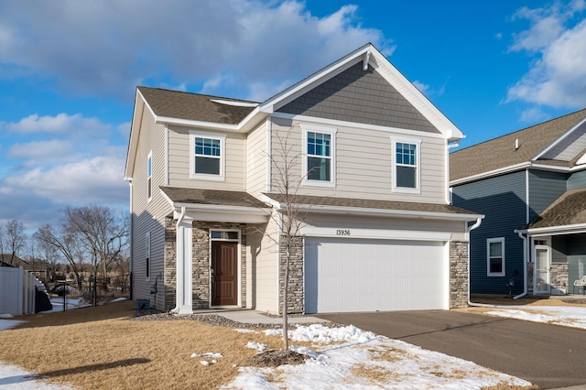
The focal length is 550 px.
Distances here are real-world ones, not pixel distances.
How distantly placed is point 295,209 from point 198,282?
13.4 ft

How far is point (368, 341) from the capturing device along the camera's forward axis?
416 inches

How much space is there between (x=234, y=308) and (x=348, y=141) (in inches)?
239

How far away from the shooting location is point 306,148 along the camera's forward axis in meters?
16.0

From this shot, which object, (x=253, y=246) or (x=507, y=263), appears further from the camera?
(x=507, y=263)

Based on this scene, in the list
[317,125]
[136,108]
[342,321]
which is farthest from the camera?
[136,108]

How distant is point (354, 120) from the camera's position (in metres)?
16.8

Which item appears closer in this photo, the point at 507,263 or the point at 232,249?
the point at 232,249

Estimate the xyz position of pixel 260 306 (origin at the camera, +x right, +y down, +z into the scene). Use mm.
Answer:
(-930, 3182, 15742)

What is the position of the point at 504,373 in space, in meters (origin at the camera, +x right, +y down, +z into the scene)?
(3.29, 2.77, 8.55)

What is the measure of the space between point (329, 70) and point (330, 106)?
3.44 ft

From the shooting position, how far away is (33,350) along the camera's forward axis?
31.6 ft

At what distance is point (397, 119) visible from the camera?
57.2 ft

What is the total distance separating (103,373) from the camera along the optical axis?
7.81 m

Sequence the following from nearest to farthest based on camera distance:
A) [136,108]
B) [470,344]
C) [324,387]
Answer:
[324,387], [470,344], [136,108]

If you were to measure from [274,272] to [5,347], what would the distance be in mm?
6749

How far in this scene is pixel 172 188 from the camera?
16109mm

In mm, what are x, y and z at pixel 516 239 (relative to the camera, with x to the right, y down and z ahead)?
(9038, 1793, 22219)

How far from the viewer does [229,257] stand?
16672 mm

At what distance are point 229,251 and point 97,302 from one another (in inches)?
448

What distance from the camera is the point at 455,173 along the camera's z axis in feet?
87.6

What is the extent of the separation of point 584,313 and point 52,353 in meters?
13.5

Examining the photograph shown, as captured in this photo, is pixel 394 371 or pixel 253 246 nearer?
pixel 394 371
